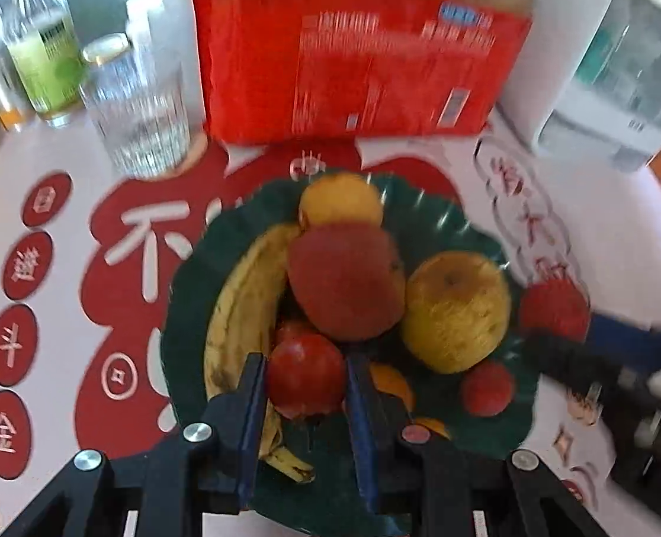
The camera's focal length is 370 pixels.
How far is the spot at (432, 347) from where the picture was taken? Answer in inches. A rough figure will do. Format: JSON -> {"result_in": 7}
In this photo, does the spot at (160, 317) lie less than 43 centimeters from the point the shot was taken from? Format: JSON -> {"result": true}
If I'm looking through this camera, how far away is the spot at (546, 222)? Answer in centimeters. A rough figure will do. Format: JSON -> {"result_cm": 30}
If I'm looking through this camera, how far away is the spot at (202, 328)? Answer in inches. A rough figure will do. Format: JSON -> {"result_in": 7}
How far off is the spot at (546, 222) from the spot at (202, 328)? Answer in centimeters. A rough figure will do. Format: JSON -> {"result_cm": 31}
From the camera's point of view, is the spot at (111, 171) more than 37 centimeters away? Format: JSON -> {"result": false}
